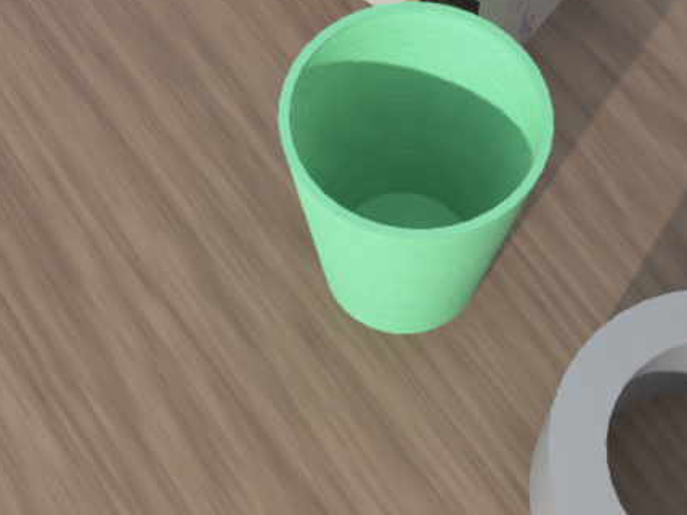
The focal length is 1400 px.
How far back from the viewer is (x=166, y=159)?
52.1cm

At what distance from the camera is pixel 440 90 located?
0.457m

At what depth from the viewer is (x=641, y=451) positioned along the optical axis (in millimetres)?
473

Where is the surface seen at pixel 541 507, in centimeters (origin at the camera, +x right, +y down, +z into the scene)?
(6.3, 8.0, 44.3)

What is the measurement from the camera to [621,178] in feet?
1.699

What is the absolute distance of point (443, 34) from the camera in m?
0.434

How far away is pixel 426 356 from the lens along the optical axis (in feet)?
1.601

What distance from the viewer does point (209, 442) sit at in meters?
0.475

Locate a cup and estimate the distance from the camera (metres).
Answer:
(413, 156), 0.491 metres

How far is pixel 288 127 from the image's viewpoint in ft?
1.342
